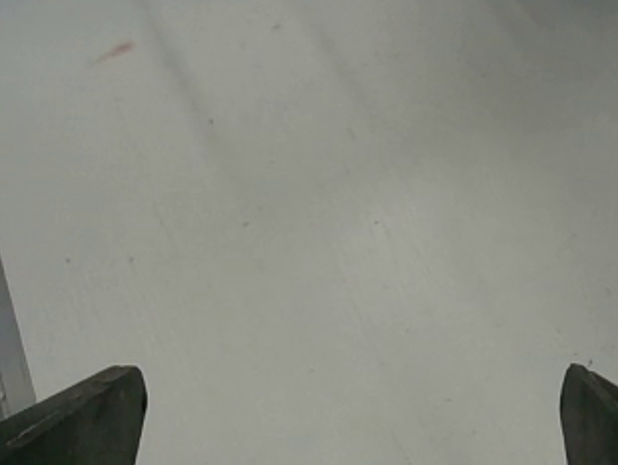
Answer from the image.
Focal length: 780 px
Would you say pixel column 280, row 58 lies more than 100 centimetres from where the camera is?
no

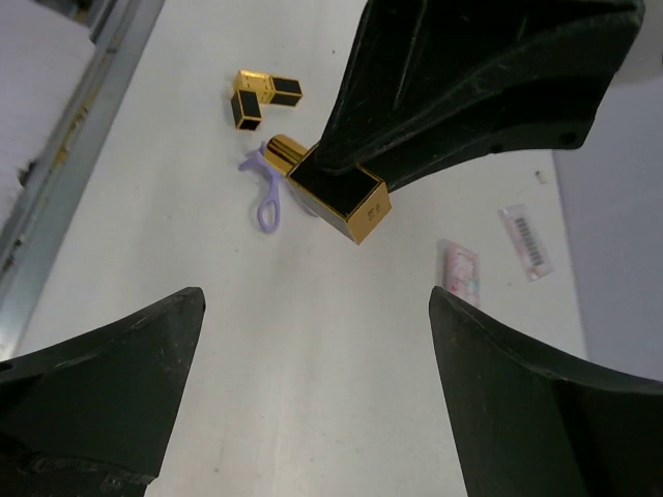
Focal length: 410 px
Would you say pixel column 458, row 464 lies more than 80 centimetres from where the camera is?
no

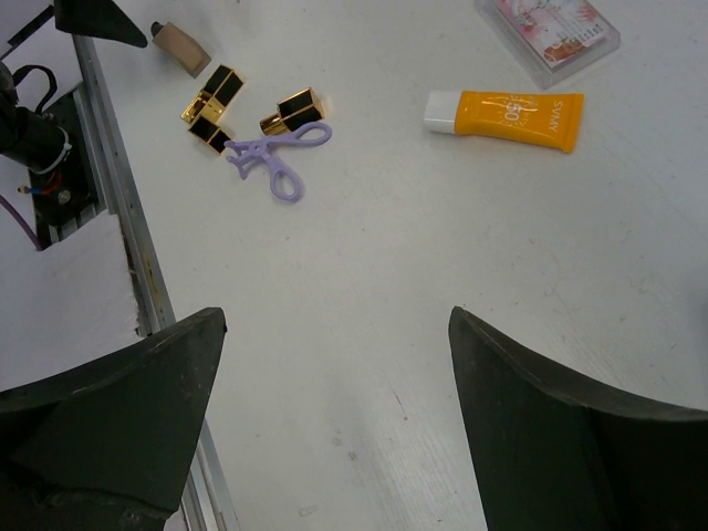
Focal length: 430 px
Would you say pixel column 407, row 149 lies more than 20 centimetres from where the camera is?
yes

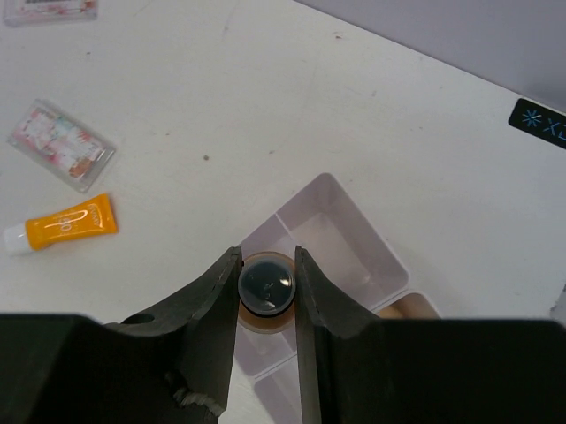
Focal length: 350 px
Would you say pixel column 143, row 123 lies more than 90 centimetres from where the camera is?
no

